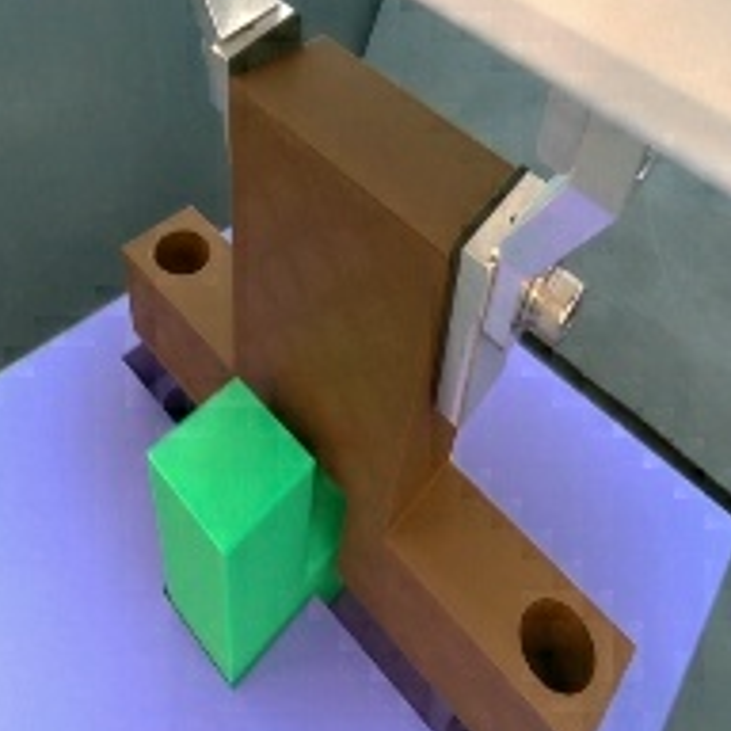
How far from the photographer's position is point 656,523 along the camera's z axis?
0.735 feet

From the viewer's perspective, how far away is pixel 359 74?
0.138m

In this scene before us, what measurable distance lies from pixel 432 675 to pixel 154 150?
0.854ft

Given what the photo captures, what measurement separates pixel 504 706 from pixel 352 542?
0.166 feet

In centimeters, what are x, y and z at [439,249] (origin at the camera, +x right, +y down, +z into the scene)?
(1.3, -1.5, 10.8)

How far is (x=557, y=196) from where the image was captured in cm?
10.1

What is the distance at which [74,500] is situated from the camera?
7.58 inches

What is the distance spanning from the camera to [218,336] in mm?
185

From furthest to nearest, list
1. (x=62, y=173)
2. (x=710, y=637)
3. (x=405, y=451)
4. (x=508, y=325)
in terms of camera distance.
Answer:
1. (x=62, y=173)
2. (x=710, y=637)
3. (x=405, y=451)
4. (x=508, y=325)

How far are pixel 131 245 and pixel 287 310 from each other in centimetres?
8.7

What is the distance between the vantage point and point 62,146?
0.286 meters

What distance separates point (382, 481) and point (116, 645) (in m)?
0.091

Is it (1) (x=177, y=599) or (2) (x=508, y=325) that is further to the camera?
(1) (x=177, y=599)

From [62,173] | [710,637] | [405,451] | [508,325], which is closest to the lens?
[508,325]

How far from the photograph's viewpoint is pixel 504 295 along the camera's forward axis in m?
0.111

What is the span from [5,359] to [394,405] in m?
0.243

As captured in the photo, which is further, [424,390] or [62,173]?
[62,173]

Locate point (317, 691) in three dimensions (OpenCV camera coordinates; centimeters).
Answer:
(-1.4, 7.2, 17.1)

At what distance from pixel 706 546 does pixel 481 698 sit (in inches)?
4.72

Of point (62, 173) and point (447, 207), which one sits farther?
point (62, 173)

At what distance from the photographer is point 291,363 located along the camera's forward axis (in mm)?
154

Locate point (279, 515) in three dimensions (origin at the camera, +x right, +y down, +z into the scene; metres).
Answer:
(-0.021, 0.028, 0.145)

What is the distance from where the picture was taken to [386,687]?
17.4cm
